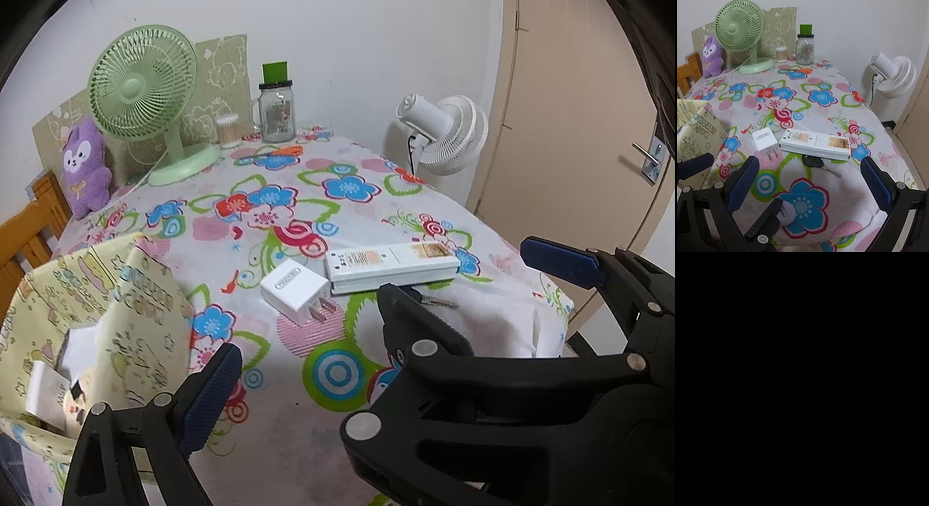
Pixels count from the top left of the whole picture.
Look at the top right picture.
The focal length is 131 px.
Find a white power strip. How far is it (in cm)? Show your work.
Location: (815, 145)
Opposite edges: (780, 138), (850, 150)
Apparent span = √((850 - 780)² + (150 - 138)²) = 71 px
Real span ≈ 12.1 cm
Distance from the camera = focal length × real span / apparent span = 131 × 12.1 / 71 = 22.3 cm
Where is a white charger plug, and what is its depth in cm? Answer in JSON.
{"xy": [765, 139], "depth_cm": 21.9}
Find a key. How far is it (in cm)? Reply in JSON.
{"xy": [813, 163], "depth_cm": 21.4}
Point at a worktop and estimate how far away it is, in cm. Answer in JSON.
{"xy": [823, 111], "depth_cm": 31.5}
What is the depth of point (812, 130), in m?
0.269
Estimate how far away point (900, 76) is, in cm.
53.0
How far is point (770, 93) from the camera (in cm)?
37.2
